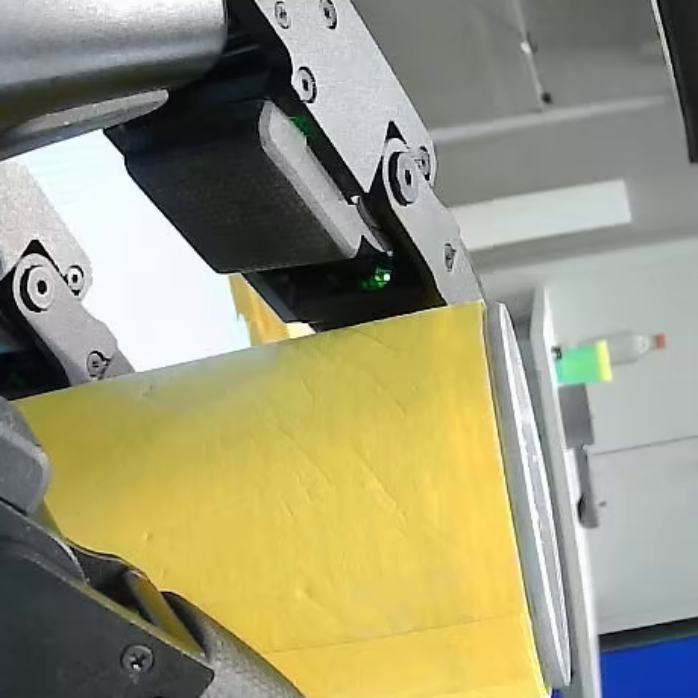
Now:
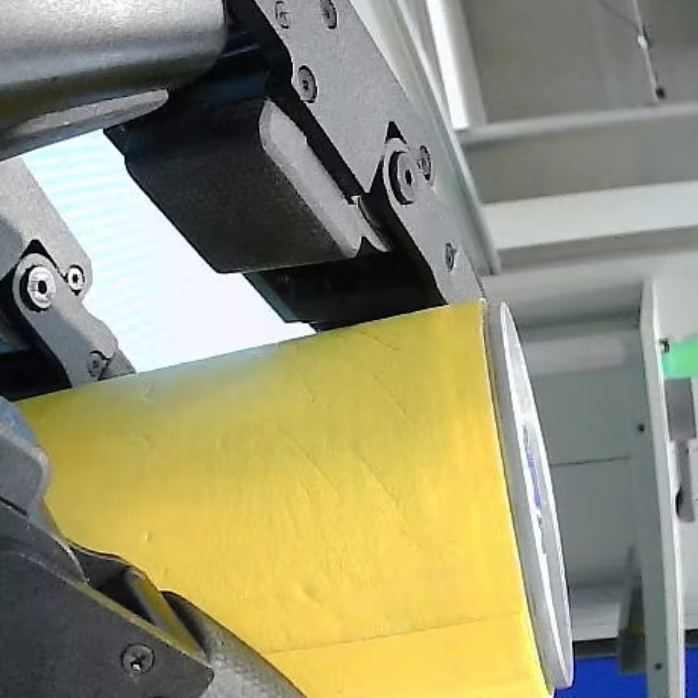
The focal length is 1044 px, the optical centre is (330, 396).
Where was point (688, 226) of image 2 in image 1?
[578, 231]
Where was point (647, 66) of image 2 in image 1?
[531, 72]
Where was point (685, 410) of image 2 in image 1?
[580, 417]
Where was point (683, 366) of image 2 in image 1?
[577, 372]
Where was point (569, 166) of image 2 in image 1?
[455, 177]
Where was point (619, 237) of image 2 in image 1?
[508, 245]
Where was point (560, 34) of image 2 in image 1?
[443, 44]
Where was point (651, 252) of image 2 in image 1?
[542, 259]
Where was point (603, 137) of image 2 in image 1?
[488, 146]
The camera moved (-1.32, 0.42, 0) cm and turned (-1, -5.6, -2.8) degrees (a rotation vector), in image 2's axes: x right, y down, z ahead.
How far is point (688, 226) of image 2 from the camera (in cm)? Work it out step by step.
Same point in image 1: (578, 231)
Lens distortion: too large to triangulate
Depth ≈ 237.7 cm
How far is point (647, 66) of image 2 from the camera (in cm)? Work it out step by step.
Same point in image 1: (531, 72)
Lens distortion: too large to triangulate
Depth ≈ 228.5 cm
